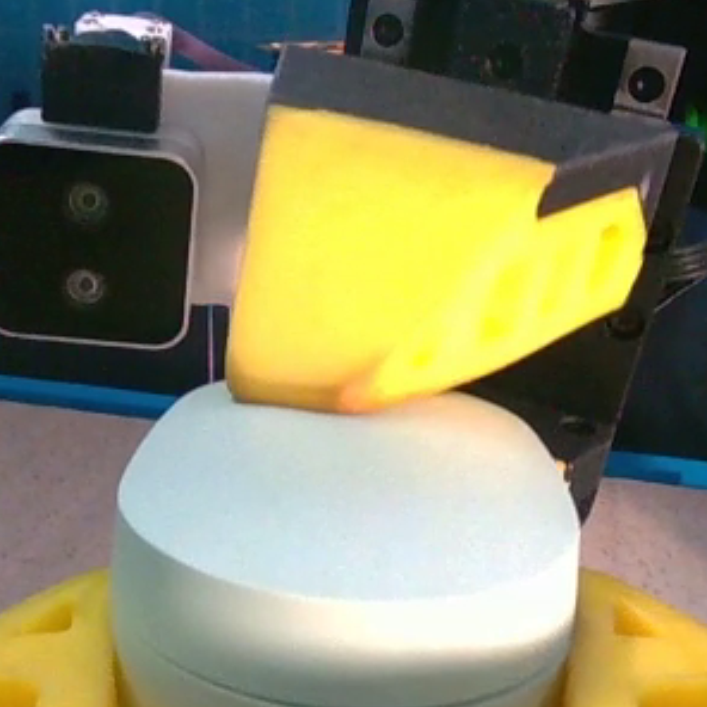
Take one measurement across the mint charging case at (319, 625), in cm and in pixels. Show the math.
True span ≈ 3.7 cm
Edges: (110, 613), (572, 640)
Span in pixels = √((572 − 110)² + (640 − 613)²) = 463 px
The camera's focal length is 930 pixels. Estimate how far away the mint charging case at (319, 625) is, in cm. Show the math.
Distance = focal length × true span ÷ span in pixels = 930 × 3.7 ÷ 463 = 7.4 cm
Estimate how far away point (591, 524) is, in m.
0.613
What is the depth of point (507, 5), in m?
0.149
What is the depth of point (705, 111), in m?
0.237
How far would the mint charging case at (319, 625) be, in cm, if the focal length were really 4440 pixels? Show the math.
Distance = focal length × true span ÷ span in pixels = 4440 × 3.7 ÷ 463 = 35.5 cm
